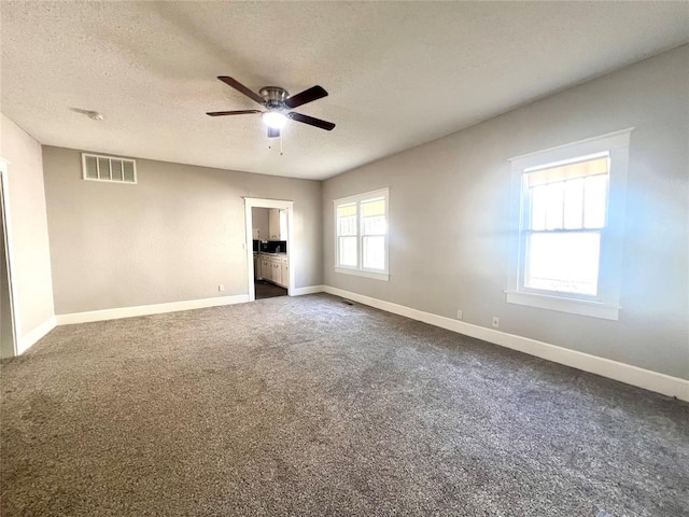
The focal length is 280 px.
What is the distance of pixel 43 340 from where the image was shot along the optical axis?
11.9 ft

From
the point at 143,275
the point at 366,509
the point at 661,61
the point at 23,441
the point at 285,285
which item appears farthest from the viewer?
the point at 285,285

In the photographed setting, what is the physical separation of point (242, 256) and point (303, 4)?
476 cm

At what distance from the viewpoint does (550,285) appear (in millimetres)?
3004

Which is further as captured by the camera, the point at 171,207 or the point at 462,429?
the point at 171,207

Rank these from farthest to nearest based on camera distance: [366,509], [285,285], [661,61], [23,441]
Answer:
1. [285,285]
2. [661,61]
3. [23,441]
4. [366,509]

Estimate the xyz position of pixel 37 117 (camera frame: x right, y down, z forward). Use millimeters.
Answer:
(-3527, -1612, 3213)

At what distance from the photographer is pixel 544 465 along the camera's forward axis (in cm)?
160

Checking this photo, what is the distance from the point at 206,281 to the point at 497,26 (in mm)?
5555

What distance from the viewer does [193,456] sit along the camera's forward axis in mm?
1677

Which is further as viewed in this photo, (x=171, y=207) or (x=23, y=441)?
(x=171, y=207)

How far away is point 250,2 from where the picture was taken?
1.71 meters

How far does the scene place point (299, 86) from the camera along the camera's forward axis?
264cm

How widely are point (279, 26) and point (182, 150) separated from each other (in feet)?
10.6

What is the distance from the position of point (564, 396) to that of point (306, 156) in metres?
4.52

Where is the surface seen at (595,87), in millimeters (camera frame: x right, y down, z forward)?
(2309, -1568, 2572)

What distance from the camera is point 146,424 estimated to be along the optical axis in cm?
197

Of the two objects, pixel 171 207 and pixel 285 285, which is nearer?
pixel 171 207

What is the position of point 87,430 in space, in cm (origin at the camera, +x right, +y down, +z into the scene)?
(-175, 117, 191)

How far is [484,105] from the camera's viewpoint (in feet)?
9.94

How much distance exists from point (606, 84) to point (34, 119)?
5.98 meters

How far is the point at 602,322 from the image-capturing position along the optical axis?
103 inches

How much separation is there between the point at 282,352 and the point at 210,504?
1.85 m
